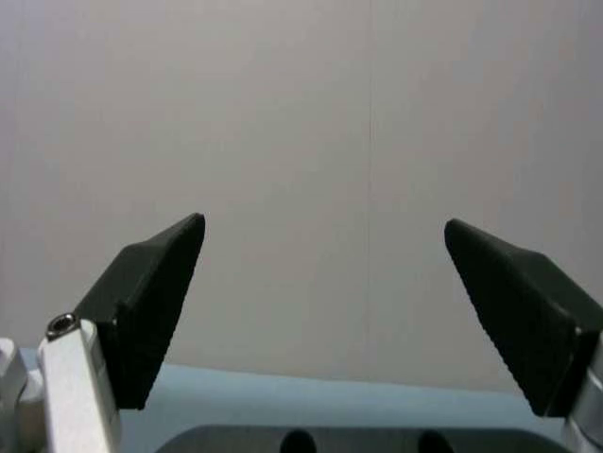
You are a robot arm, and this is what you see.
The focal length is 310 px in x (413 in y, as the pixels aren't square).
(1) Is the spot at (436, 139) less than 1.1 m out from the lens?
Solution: yes
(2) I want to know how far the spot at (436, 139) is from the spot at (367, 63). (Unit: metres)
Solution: Straight line: 0.254 m.
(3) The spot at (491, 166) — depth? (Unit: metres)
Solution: Roughly 0.841 m from the viewpoint.
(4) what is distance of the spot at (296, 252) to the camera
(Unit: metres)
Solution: The spot at (296, 252) sits about 0.862 m away.
